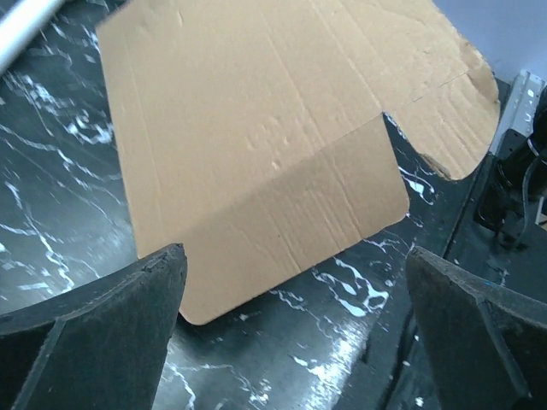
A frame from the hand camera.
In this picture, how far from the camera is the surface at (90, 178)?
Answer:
349 millimeters
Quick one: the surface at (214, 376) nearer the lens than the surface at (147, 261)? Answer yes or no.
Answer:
No
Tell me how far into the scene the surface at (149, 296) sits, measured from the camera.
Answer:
116 millimeters
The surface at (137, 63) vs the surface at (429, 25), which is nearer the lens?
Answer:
The surface at (429, 25)
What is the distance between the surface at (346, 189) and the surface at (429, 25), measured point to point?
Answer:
110 millimeters
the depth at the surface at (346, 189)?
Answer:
206 millimeters
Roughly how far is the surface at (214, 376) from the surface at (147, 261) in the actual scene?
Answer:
190 millimeters
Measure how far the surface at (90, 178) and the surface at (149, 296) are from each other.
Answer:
271 millimeters
